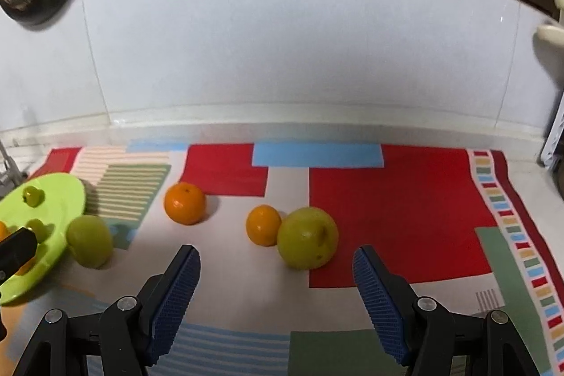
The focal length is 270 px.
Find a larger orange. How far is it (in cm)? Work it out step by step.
Pixel: (184, 203)
Endpoints: (179, 224), (192, 184)
Size in the image = sqrt((192 - 179)^2 + (224 - 184)^2) = 42 px
Real size: about 4.0 cm
Distance from the camera = focal length * real size / size in the image = 270 * 4.0 / 42 = 25.7 cm
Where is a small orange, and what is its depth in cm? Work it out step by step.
Pixel: (262, 218)
Endpoints: (257, 245), (267, 204)
Size in the image = sqrt((267 - 257)^2 + (245 - 204)^2) = 42 px
Real size: about 3.6 cm
Distance from the camera = focal length * real size / size in the image = 270 * 3.6 / 42 = 23.1 cm
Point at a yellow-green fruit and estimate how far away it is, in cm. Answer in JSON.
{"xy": [308, 238], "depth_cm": 19.0}
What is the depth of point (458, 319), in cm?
6.6
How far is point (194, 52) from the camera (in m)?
0.299
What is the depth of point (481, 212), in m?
0.243
